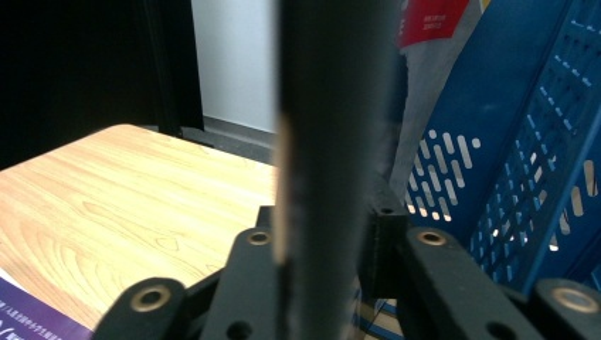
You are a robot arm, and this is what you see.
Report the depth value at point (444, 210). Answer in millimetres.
around 271 mm
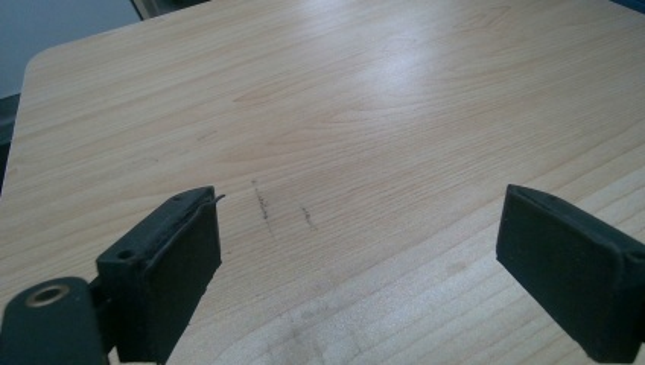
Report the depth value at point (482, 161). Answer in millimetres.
around 193 mm
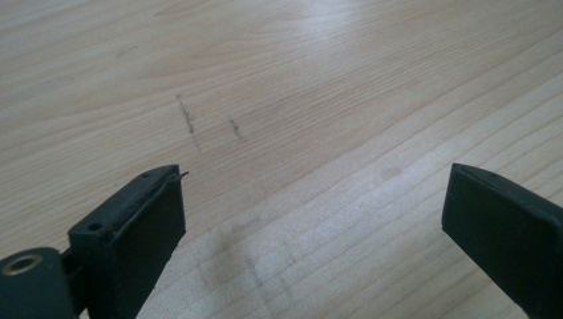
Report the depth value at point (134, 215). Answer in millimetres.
around 67 mm
